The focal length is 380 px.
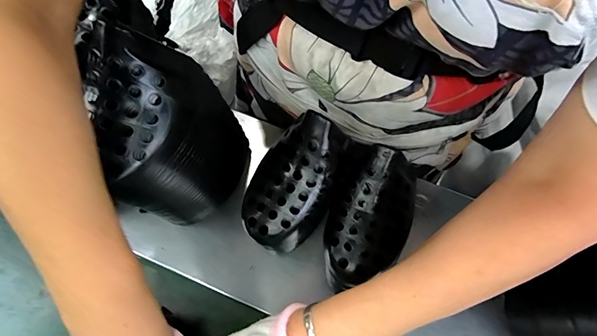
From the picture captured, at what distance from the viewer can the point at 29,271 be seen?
471mm

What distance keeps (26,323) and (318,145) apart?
422 mm

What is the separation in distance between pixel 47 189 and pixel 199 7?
76.8 cm

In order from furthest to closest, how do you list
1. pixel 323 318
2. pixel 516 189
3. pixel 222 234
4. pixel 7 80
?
pixel 222 234
pixel 323 318
pixel 516 189
pixel 7 80

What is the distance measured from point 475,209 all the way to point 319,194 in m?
0.126

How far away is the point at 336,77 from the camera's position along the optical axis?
0.328 meters

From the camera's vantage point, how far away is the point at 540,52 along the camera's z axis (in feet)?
0.632

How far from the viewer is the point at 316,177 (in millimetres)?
333

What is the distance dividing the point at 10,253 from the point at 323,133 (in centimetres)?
45.1

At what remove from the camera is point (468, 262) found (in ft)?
0.824

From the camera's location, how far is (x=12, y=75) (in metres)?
0.180

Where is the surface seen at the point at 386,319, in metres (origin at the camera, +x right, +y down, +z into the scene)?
(0.066, 0.113, 0.277)

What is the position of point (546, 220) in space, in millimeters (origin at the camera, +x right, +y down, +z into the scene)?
(151, 32, 228)

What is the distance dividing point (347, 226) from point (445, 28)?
190mm

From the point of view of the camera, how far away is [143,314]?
228 mm

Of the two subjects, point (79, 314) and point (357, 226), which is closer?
point (79, 314)

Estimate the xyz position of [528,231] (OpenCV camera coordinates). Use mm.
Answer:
(143, 40, 233)

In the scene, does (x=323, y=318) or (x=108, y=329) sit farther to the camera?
(x=323, y=318)

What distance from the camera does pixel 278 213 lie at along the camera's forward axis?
0.329m

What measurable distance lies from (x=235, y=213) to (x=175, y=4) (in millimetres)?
632

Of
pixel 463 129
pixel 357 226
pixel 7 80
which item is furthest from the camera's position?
pixel 463 129

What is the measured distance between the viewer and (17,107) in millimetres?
183

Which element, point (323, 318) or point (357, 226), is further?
point (357, 226)
